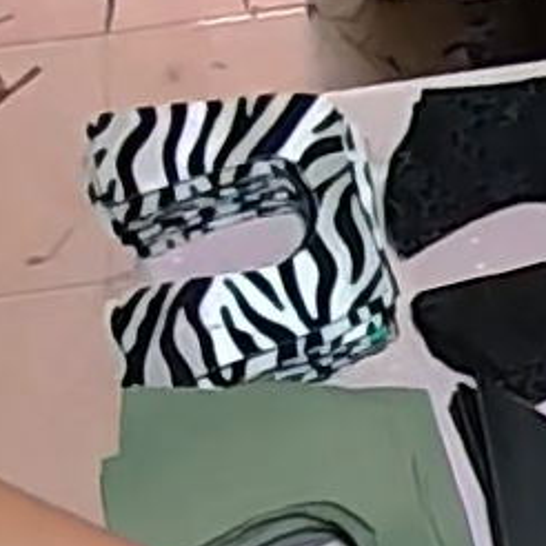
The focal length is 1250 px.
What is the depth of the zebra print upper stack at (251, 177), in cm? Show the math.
Endpoints: (91, 204), (377, 204)
Real size ≈ 14.2 cm
Size in the image = 377 - 91 = 286 px
Depth = focal length · real size / size in the image = 1250 · 14.2 / 286 = 62.1 cm
